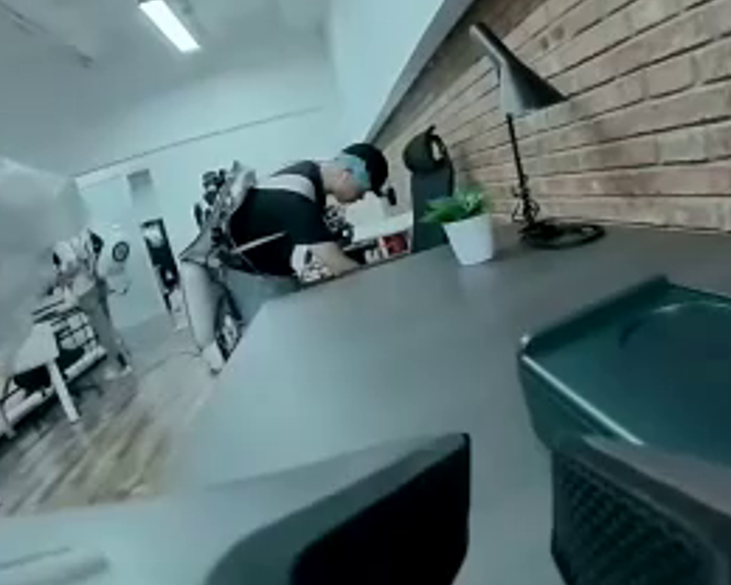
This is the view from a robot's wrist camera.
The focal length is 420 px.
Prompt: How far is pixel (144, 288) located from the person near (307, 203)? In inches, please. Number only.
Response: 180.5

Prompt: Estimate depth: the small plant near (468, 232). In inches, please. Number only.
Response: 34.3

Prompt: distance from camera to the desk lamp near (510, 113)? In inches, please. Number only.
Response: 30.8

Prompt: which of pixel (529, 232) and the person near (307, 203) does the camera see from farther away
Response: person near (307, 203)

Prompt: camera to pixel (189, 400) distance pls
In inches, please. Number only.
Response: 122.4

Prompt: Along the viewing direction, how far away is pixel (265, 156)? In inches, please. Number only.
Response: 202.8

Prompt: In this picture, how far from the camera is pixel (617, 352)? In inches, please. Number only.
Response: 9.2

